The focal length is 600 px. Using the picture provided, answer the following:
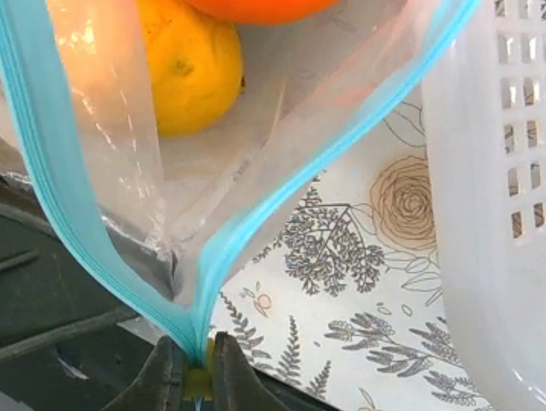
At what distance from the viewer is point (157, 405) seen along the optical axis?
3.66 inches

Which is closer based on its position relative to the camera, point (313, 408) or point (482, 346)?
point (482, 346)

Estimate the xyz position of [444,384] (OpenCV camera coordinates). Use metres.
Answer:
(0.074, 0.077, 0.261)

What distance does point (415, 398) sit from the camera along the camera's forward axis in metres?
0.269

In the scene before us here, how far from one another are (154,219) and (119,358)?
22.6 centimetres

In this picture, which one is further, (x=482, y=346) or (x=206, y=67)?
(x=206, y=67)

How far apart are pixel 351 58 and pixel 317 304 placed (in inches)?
4.35

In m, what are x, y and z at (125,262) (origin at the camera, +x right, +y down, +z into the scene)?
(-0.036, 0.014, 0.144)

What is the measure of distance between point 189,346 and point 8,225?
56mm

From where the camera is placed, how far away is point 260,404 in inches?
3.77

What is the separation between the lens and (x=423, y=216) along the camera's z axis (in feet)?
0.838

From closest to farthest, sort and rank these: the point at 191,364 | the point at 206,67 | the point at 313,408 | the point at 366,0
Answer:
the point at 191,364 → the point at 206,67 → the point at 366,0 → the point at 313,408

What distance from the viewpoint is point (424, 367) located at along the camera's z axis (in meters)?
0.264

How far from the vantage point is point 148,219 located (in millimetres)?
163

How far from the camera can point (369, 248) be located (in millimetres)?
269

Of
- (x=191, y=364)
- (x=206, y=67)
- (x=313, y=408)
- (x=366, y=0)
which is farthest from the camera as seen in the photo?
(x=313, y=408)

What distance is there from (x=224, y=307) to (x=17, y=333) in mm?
166

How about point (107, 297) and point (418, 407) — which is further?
point (418, 407)

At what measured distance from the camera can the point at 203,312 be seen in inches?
5.54

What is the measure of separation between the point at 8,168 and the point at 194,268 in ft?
0.192

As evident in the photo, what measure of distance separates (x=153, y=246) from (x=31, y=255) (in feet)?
0.102

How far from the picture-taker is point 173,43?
0.210 metres

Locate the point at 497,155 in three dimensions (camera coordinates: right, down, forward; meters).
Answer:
(0.051, -0.011, 0.144)
